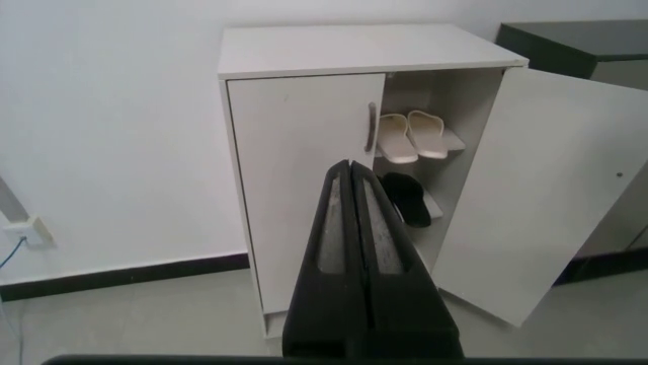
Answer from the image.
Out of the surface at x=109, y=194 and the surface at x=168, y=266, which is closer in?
the surface at x=109, y=194
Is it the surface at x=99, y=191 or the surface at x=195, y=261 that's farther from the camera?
the surface at x=195, y=261
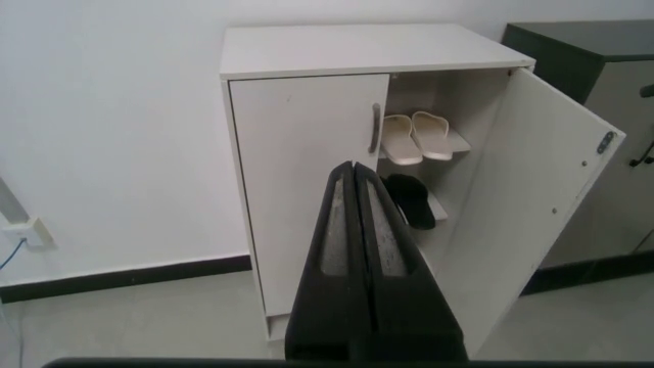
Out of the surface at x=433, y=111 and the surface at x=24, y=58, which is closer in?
the surface at x=24, y=58
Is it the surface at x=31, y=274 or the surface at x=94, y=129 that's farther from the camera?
the surface at x=31, y=274
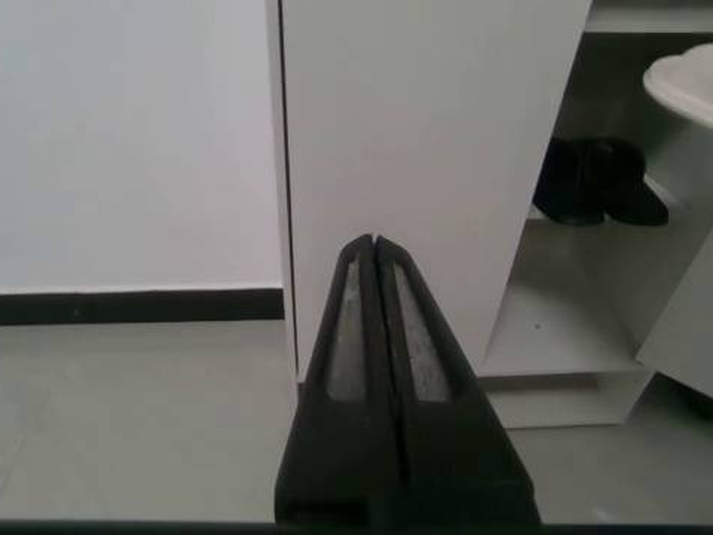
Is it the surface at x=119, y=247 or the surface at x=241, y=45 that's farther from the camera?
the surface at x=119, y=247
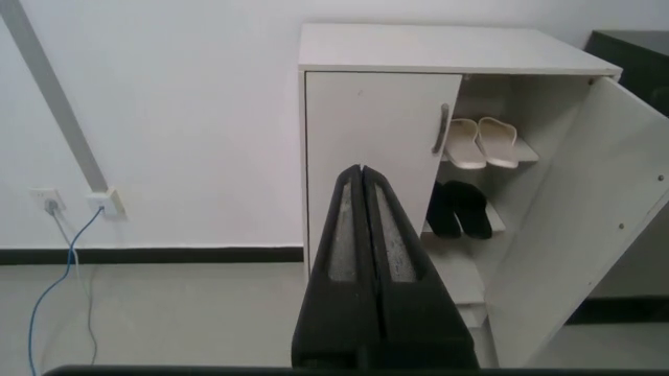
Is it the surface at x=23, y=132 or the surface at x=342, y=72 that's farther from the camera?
the surface at x=23, y=132
